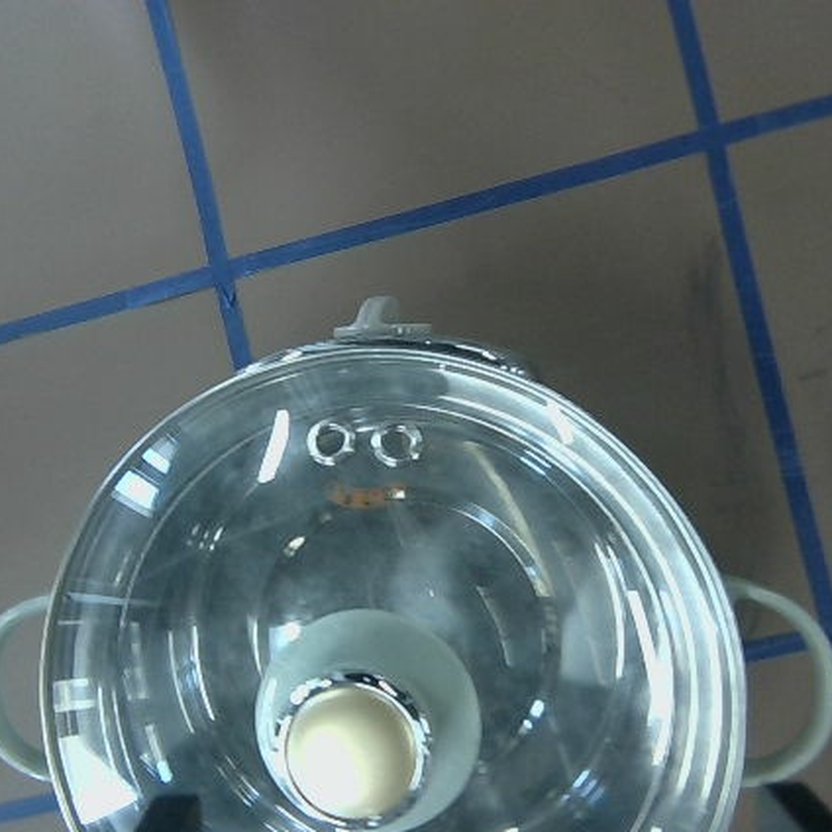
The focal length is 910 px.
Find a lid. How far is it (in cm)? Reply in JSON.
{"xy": [446, 783], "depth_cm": 27.0}
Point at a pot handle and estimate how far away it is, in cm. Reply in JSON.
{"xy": [0, 734], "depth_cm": 34.4}
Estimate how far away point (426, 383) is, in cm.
31.2
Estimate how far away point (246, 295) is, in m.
0.450
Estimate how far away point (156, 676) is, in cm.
35.0
